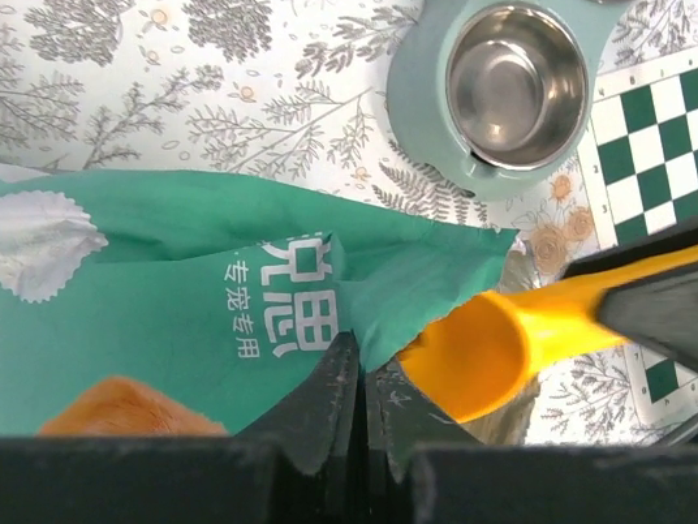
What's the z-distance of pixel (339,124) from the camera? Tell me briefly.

Estimated at 0.42 metres.

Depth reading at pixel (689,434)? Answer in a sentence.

The depth is 0.55 metres.

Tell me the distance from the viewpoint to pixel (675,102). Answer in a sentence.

It's 0.52 metres away.

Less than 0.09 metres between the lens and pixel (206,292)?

No.

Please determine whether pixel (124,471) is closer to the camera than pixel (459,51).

Yes.

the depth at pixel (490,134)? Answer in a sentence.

Pixel (490,134) sits about 0.44 metres away.

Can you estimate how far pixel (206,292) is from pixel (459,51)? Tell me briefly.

0.31 metres

